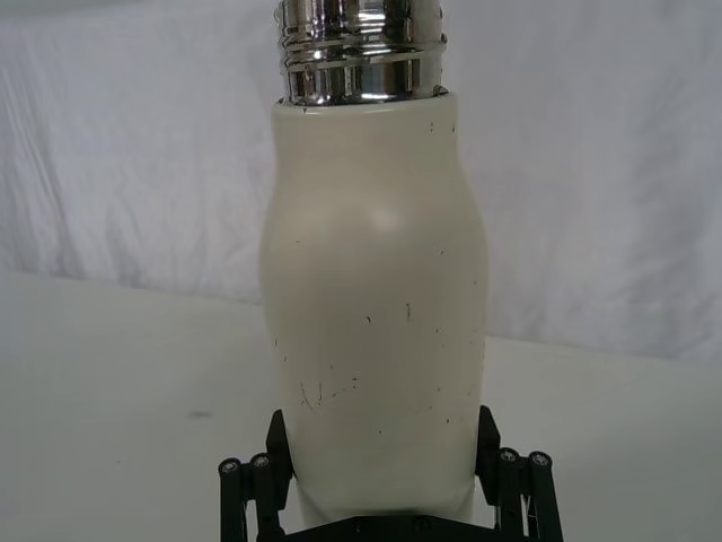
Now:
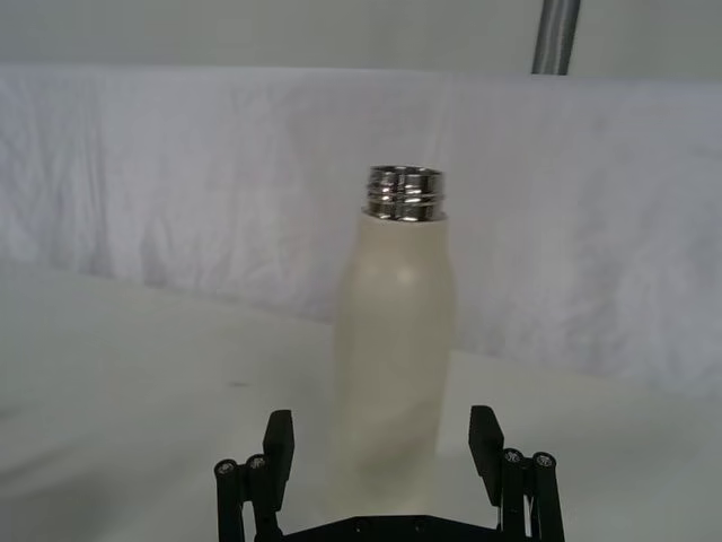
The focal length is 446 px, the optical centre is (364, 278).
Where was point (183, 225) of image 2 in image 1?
[146, 207]
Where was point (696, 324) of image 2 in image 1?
out of view
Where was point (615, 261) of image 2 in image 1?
[702, 204]
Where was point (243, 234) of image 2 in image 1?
[214, 211]
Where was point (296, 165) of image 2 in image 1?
[263, 117]
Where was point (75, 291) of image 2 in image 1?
[27, 299]
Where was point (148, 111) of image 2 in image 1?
[82, 70]
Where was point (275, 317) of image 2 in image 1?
[258, 312]
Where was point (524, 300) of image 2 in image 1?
[572, 267]
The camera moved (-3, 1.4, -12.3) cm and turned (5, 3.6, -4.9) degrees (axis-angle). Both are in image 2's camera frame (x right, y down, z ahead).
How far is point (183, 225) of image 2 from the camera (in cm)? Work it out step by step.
Same point in image 1: (146, 207)
Lens distortion: small
Without the rotation = (146, 207) rotated by (-5, -3.6, 4.9) degrees = (119, 225)
Disparity in x = 119 - 183 = -64 px
Pixels from centre = 119 - 364 = -245 px
Depth = (focal length * move right - pixels from centre * move ahead) / disparity = (446 * (-3) - (-245) * (-12.3)) / (-64) = (-1338 - 3013.5) / (-64) = -4351.5 / (-64) = 68.0 cm
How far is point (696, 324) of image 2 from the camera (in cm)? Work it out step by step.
Same point in image 1: out of view, so can't triangulate
Depth ~ 49.7 cm
